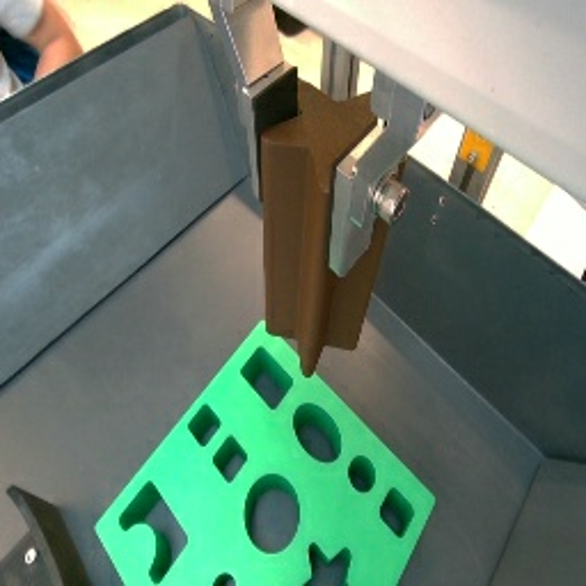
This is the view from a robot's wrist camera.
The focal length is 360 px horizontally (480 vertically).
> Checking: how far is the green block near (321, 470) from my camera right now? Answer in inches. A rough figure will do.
14 inches
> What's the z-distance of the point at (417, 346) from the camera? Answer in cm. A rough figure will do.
47 centimetres
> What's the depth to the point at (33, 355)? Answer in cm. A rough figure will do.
47 centimetres
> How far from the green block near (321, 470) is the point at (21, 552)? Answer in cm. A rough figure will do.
32 centimetres
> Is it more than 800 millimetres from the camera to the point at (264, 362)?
nope
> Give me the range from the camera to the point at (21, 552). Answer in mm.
371 millimetres
